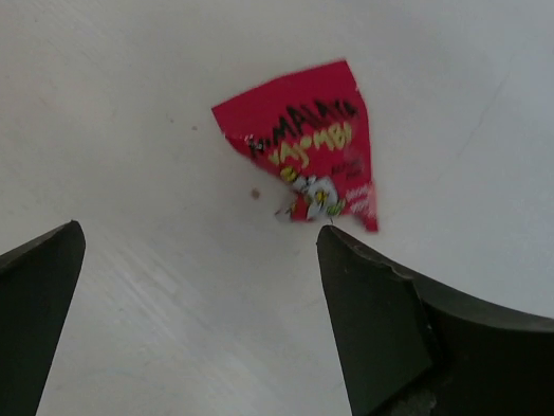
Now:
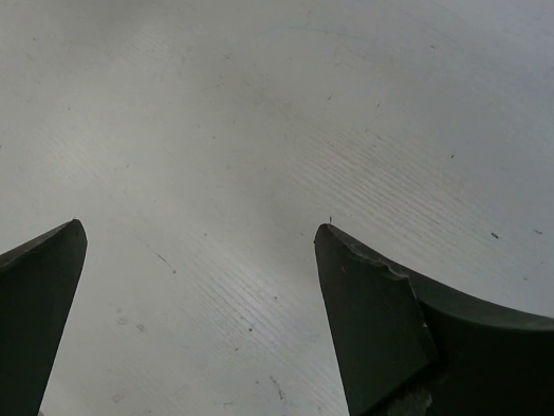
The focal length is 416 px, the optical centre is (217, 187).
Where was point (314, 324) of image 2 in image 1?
out of view
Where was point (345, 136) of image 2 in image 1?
out of view
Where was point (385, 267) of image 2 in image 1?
on the gripper
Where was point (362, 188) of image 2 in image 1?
out of view
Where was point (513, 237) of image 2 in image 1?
out of view
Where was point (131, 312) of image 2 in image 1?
out of view
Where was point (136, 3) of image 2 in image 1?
out of view
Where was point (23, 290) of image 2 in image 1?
on the gripper
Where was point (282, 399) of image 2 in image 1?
out of view
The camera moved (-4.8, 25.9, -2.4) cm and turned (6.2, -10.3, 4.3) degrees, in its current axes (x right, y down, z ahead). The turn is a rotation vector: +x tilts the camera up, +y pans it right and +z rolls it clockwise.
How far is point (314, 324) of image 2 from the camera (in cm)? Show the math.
In image 1: out of view, so can't triangulate
Estimated depth ≈ 26.3 cm
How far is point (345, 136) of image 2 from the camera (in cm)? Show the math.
In image 1: out of view, so can't triangulate
Estimated depth ≈ 26.6 cm
